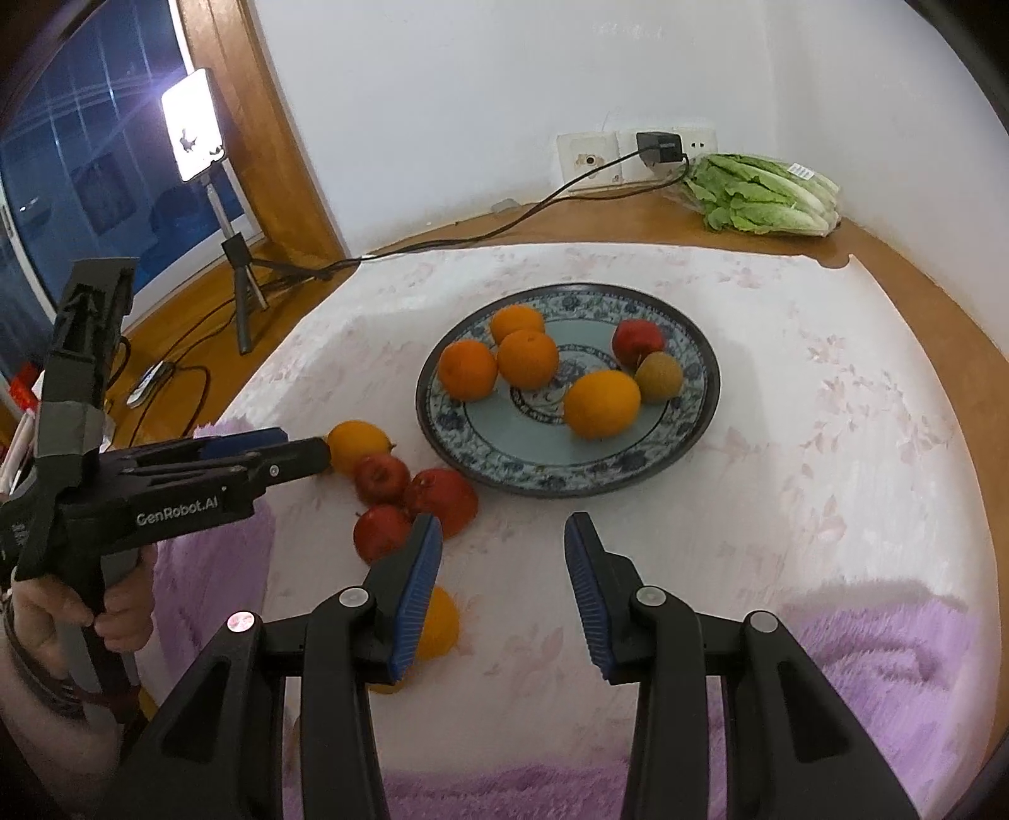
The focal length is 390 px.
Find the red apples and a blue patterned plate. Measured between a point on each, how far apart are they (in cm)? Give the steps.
Red apples: at (441, 498), depth ≈ 16.4 cm
Blue patterned plate: at (567, 484), depth ≈ 17.4 cm
Offset across the image ≈ 5.6 cm
Depth offset = 17.4 - 16.4 = 1.0 cm
Straight-line distance = sqrt(offset across the image^2 + depth offset^2) = sqrt(5.6^2 + 1.0^2) = 5.7 cm
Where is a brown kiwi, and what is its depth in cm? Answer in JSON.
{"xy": [659, 376], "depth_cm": 18.9}
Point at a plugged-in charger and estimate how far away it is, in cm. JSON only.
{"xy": [659, 149], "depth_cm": 38.0}
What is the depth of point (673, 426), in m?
0.186
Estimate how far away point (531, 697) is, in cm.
12.6
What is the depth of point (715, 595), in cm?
13.5
